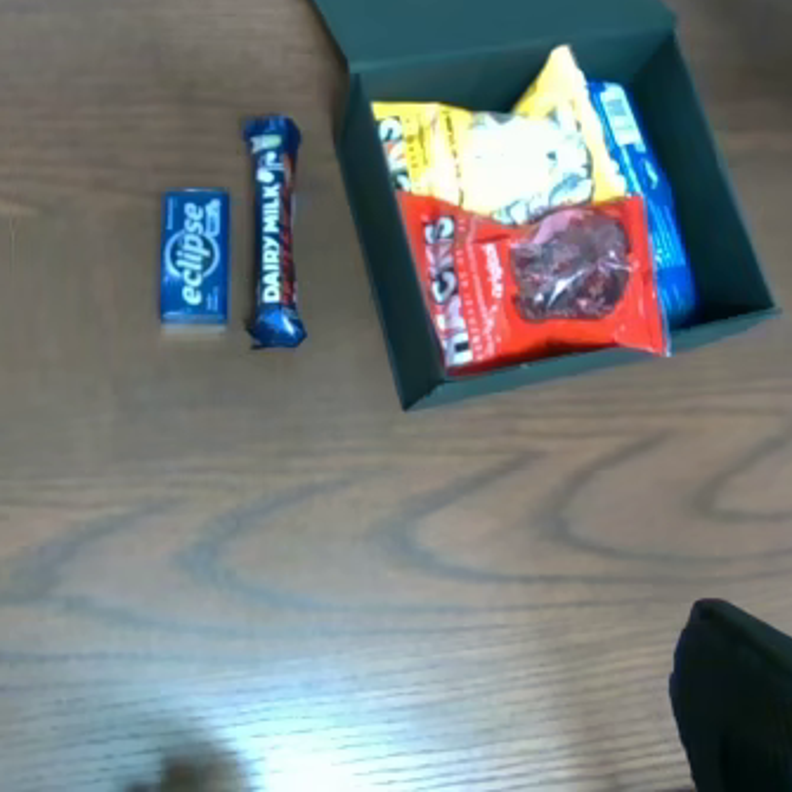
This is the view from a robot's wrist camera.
> Tell me the up/down offset of the yellow packet @ (556, 98) relative to the end effector's line of sight in the wrist image. I need it in cm.
Offset is 1.7 centimeters up.
> How much left-right adjustment before the fingers are lined up with the yellow packet @ (556, 98), in cm?
It's 13.9 centimeters right.
> The box @ (450, 13): lateral and vertical shift needed to align the TCP, in cm?
Adjust 7.9 centimeters right and 6.1 centimeters up.
> Tell me if the tool tip is pointed at the blue packet @ (195, 232) with no more than 4 centimeters of miss. True or false?
false
> How far ahead, along the approach direction, is the blue packet @ (195, 232) from the gripper fingers, in cm?
36.7 centimeters or so.
